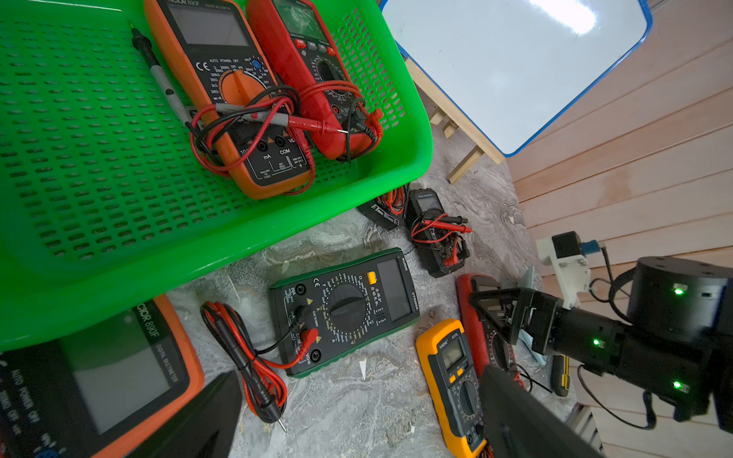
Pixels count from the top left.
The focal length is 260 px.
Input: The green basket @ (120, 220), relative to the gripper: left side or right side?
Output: left
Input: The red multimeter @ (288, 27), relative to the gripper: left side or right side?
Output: left
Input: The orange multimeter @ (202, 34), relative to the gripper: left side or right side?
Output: left
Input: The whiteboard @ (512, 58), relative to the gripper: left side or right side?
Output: right
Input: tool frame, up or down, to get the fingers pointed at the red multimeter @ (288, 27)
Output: up
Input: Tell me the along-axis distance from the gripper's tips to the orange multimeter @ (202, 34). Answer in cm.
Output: 19.6
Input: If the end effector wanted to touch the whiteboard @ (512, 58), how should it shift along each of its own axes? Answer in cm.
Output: 19.6 right, 12.8 up, 32.7 forward
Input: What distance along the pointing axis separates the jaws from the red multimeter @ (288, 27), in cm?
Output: 24.6
